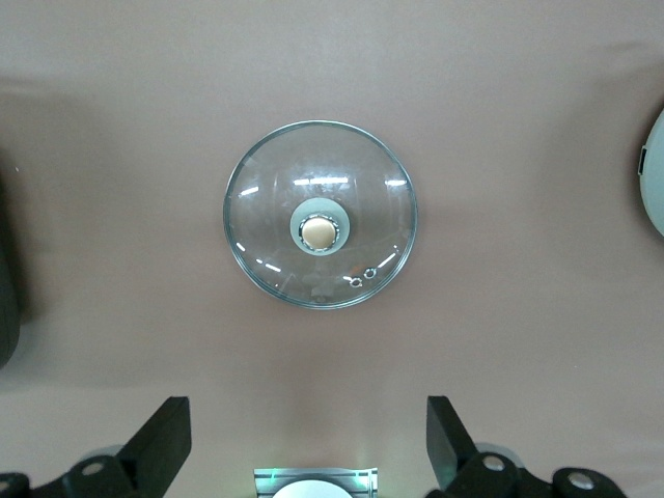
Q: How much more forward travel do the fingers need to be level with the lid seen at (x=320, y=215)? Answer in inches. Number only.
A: 12.7
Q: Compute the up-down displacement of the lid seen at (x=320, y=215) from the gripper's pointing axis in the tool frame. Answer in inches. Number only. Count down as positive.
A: -3.1
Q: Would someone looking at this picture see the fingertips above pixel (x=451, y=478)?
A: yes
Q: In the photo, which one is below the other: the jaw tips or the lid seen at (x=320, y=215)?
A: the jaw tips
